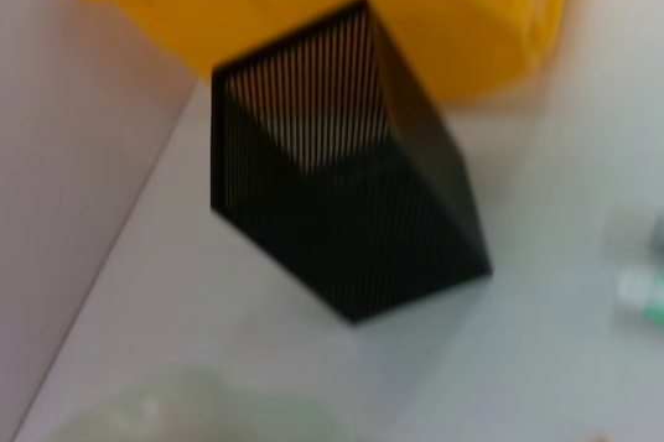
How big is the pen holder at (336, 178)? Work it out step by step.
Physical size: about 12.2 cm
Edge pixels: (269, 45), (398, 307)
Apparent size = sqrt((398 - 269)^2 + (307 - 45)^2) = 292 px
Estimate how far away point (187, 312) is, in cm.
38.3
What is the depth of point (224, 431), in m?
0.304
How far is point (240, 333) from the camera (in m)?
0.361
